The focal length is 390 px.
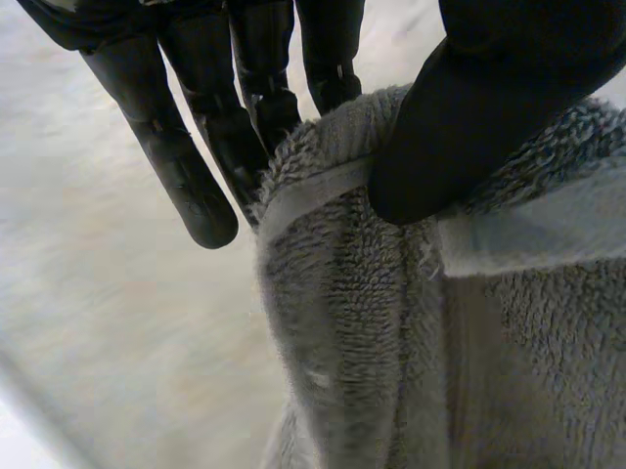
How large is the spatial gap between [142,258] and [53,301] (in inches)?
6.06

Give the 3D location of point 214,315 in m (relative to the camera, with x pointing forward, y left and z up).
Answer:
(0.586, 0.152, -0.118)

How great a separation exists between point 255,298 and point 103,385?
26.1 cm

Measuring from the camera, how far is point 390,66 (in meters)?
0.666

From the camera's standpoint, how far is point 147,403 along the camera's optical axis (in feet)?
1.845

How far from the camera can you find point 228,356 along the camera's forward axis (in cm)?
57.2

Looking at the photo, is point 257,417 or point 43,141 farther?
point 43,141

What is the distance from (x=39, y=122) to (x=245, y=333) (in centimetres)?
52.1

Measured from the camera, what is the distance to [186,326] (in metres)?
0.583

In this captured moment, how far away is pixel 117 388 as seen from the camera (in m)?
0.568

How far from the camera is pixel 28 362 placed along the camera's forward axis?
0.582m

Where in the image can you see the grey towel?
(372,331)

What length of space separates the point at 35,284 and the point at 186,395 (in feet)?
0.996

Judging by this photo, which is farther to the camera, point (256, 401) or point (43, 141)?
point (43, 141)

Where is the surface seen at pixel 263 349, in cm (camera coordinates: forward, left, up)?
(57.2, 7.5, -16.6)

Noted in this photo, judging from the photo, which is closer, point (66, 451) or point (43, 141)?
point (66, 451)

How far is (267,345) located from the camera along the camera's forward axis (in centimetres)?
57.3

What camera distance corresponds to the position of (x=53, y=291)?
0.603 meters
